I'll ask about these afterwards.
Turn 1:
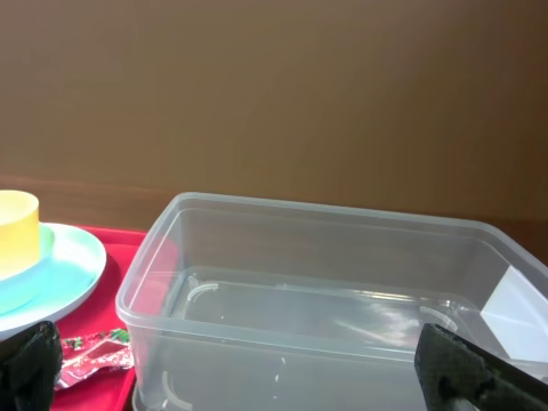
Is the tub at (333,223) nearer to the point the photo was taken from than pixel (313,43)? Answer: Yes
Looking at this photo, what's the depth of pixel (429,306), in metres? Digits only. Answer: 0.397
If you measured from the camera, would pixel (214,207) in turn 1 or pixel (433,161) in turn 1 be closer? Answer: pixel (214,207) in turn 1
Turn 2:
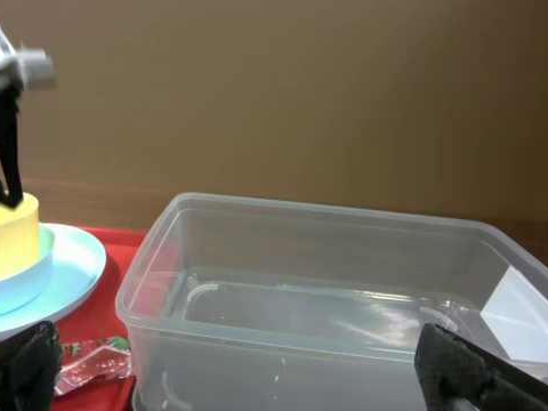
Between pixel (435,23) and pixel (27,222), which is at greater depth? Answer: pixel (435,23)
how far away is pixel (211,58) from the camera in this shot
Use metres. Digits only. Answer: 0.533
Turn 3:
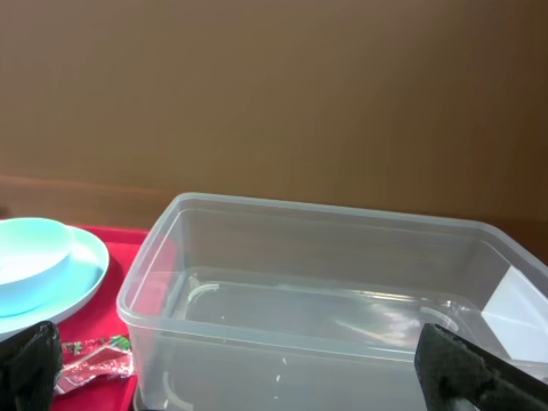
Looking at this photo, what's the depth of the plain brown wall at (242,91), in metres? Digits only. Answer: 0.561
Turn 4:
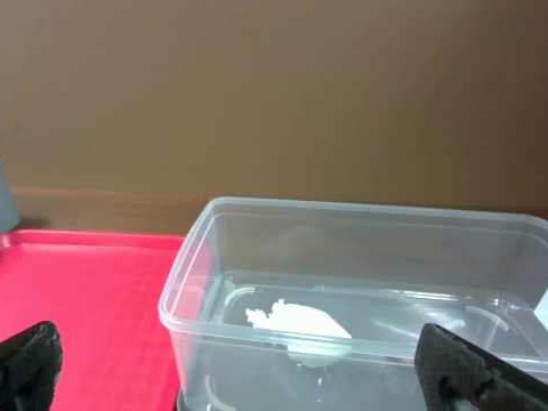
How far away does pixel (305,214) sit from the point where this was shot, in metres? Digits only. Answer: 0.362
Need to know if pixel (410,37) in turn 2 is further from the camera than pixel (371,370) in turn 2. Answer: Yes
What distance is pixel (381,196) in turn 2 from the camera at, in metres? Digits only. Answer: 0.638
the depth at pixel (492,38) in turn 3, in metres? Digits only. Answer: 0.540
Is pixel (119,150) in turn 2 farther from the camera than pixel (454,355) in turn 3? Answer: Yes
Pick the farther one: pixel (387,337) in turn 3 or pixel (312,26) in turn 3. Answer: pixel (312,26) in turn 3
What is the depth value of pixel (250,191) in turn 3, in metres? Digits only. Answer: 0.633
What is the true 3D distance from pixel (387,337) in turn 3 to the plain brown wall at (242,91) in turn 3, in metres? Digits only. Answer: 0.392
